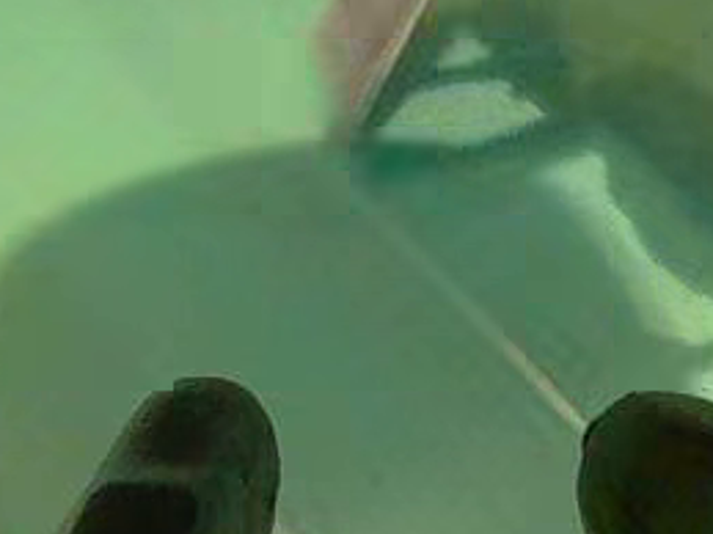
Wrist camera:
Query: I'd like to know the distance between the surface at (634, 34) and the surface at (207, 89). Measure in mm.
Result: 104
Query: Guess how far the surface at (466, 6) is from the lens. Measure in mm.
Result: 279
Query: Camera-to-surface at (56, 133) range, in mm?
Result: 255
Query: Please report the distance between the lens and the surface at (634, 34). Measure in mm.
Result: 274
Query: Depth estimate for the surface at (207, 89), please. Measure in mm.
Result: 262
